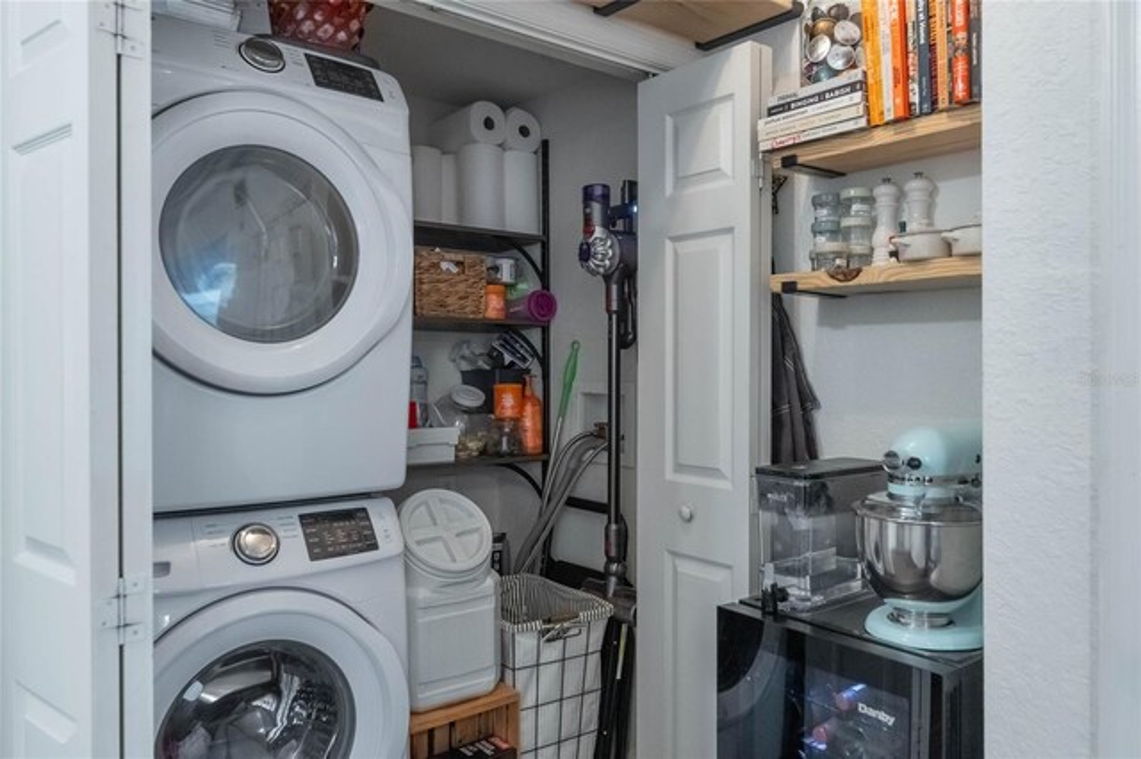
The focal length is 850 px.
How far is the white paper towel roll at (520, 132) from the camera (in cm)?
317.8
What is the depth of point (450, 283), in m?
2.852
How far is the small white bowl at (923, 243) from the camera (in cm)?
172.5
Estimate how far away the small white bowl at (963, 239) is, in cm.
165.9
